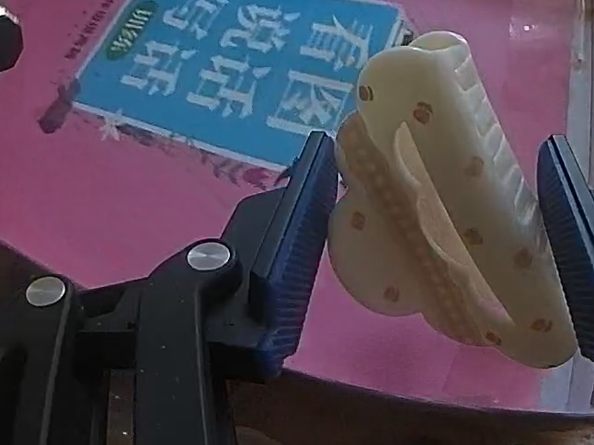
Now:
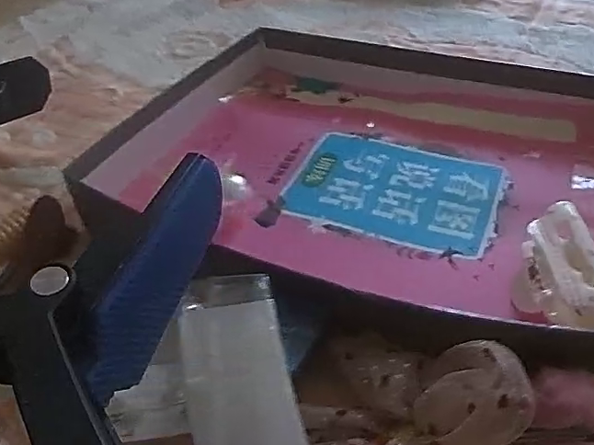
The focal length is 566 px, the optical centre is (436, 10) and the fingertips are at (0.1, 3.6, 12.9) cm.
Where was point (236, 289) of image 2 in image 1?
out of view
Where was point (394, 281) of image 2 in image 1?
[203, 232]
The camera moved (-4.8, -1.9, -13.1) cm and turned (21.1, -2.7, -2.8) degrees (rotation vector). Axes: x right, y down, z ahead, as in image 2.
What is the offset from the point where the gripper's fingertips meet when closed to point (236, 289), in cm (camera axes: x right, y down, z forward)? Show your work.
Same point in image 1: out of view, so can't triangulate
Depth by eye: about 19.4 cm
Right of the camera: about -7.9 cm
Down from the camera: about 11.0 cm
From the fingertips = (right, down, depth) - fingertips = (-7.9, 11.0, 19.4) - (0.1, 3.6, 12.9) = (-8.0, 7.4, 6.5) cm
If I closed now, would that point be between the fingertips? no
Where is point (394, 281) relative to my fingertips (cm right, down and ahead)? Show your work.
Same point in image 1: (203, 232)
Lens distortion: too large to triangulate
Depth by eye: about 25.6 cm
Right of the camera: about -2.0 cm
Down from the camera: about 13.4 cm
From the fingertips = (right, down, depth) - fingertips = (-2.0, 13.4, 25.6) - (0.1, 3.6, 12.9) = (-2.1, 9.8, 12.7) cm
If I closed now, would that point be between the fingertips? no
